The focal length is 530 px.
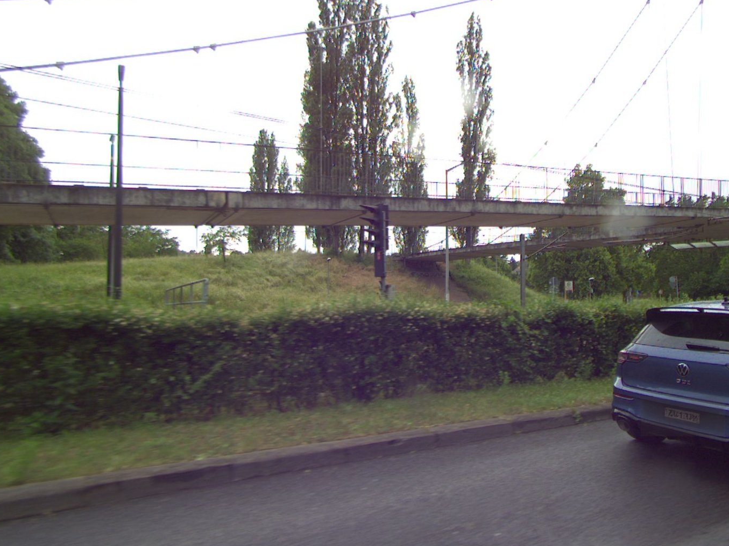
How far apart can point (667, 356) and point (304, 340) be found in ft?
13.8

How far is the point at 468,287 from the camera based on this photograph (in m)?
50.4

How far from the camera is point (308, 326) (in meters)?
6.79

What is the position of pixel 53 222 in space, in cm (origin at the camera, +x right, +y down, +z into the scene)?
(-818, -126, 1418)

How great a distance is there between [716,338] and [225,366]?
5.02m

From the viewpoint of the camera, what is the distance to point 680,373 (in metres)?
3.80

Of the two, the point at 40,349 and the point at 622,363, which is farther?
the point at 40,349

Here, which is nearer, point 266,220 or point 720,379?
point 720,379

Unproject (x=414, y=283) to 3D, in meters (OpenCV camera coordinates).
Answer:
(4.61, 0.94, 48.41)

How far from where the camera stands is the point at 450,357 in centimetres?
797

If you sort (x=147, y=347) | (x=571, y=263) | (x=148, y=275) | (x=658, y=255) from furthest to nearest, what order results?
1. (x=658, y=255)
2. (x=571, y=263)
3. (x=148, y=275)
4. (x=147, y=347)

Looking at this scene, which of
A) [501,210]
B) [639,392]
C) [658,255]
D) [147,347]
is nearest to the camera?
[639,392]

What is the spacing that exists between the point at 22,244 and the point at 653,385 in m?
57.3

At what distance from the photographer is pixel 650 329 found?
4117 millimetres

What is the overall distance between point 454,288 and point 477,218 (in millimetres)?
30869

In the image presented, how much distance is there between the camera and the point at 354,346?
7059 millimetres

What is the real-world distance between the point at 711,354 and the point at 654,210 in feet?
63.1

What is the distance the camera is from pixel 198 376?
6.10 m

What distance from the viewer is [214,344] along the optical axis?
6.37m

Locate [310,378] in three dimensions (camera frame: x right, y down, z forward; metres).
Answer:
(-0.70, 1.32, 6.89)

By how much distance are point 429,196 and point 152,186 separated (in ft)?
25.0

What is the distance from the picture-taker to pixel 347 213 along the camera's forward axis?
16065mm

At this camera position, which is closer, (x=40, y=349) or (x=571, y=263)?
(x=40, y=349)
